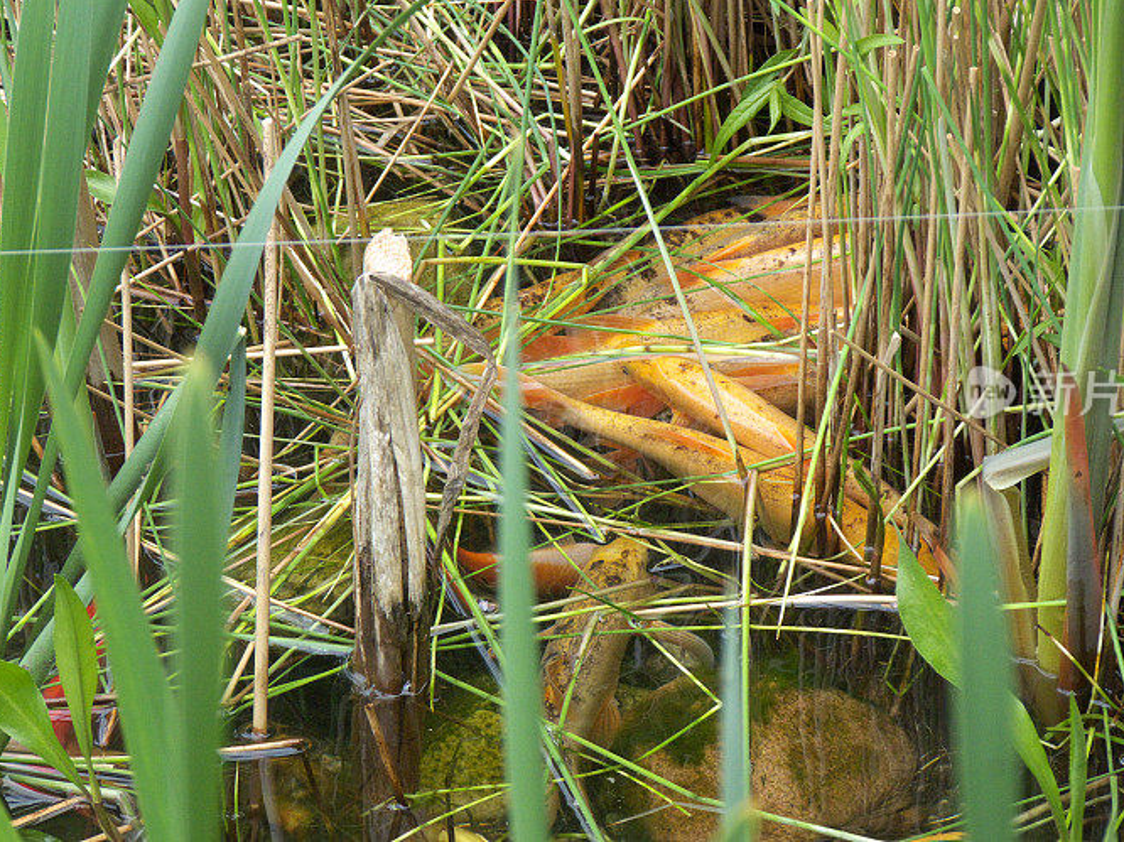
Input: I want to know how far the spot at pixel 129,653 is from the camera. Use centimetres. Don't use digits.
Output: eighty-six centimetres
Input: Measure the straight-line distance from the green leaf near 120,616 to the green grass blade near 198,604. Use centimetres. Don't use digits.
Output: five centimetres
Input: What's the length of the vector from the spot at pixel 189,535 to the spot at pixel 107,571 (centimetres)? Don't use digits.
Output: six centimetres
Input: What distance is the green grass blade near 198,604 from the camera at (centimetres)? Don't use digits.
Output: eighty-two centimetres
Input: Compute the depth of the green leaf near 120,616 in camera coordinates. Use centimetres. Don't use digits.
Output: eighty-five centimetres
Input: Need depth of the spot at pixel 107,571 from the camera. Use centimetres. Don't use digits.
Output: eighty-four centimetres
